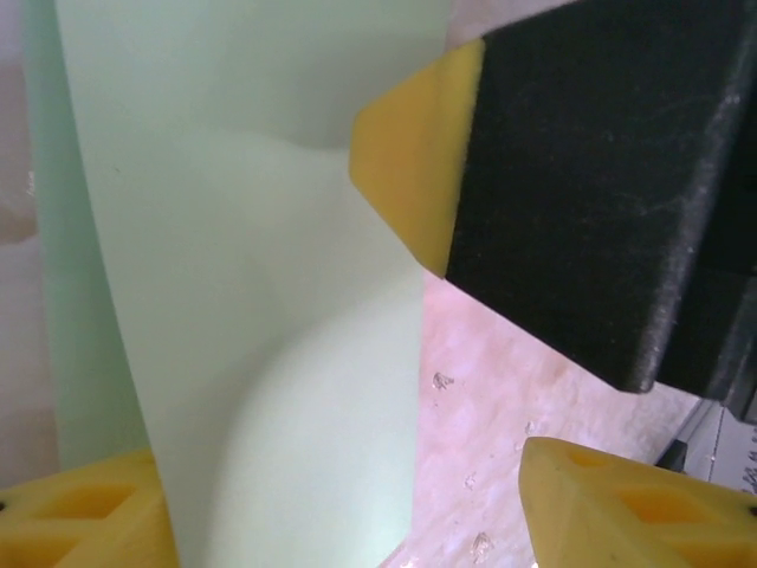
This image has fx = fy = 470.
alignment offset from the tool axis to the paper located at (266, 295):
Left by 2.5 cm; up by 2.3 cm
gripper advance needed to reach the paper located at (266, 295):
2.6 cm
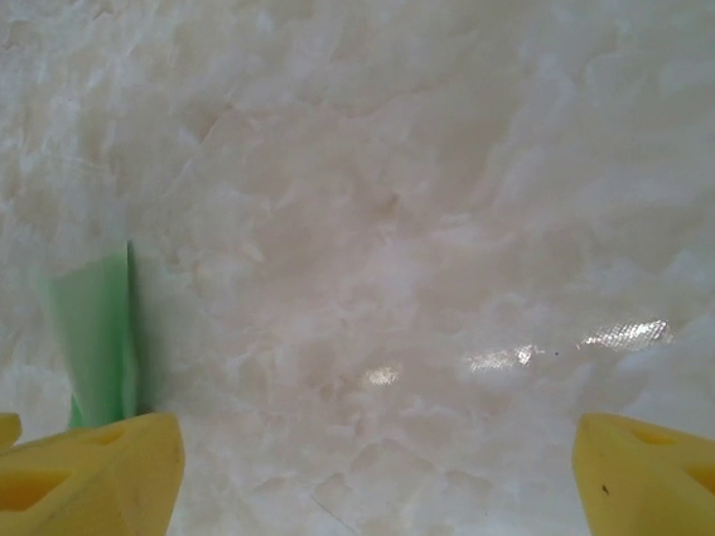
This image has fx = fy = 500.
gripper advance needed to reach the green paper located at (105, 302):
20.6 cm
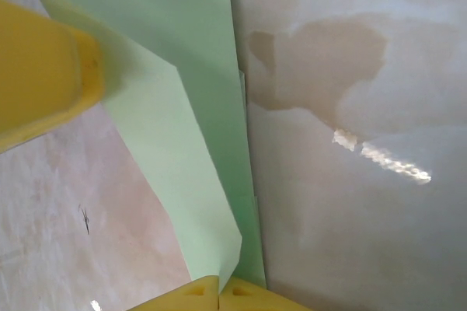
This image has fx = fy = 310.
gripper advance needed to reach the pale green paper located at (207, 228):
1.2 cm
